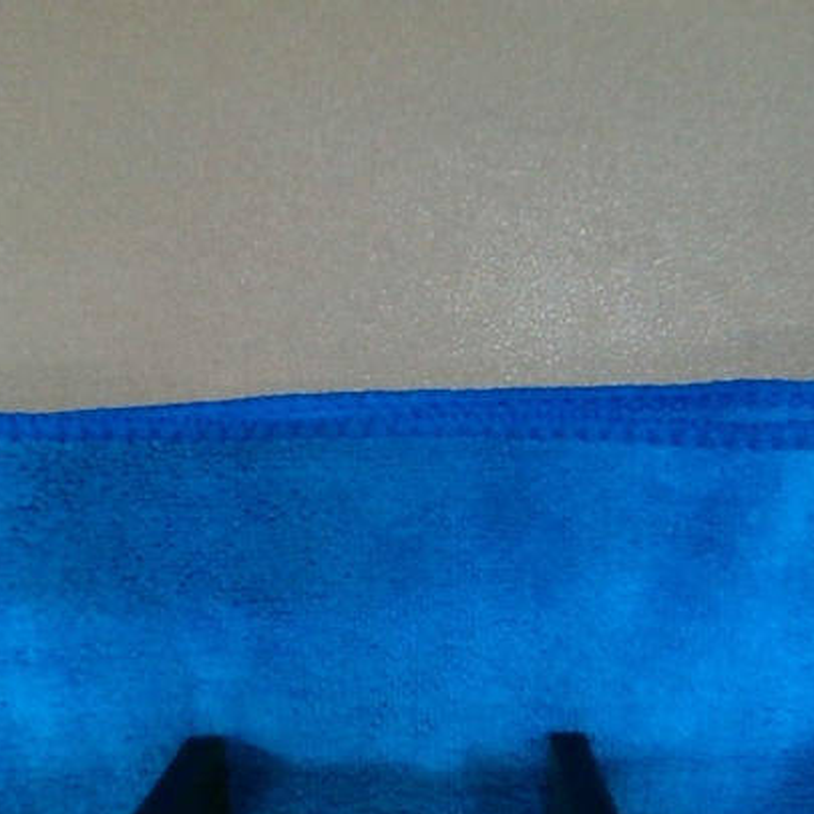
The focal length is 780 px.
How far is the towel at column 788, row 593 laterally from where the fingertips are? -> right 0.074 meters
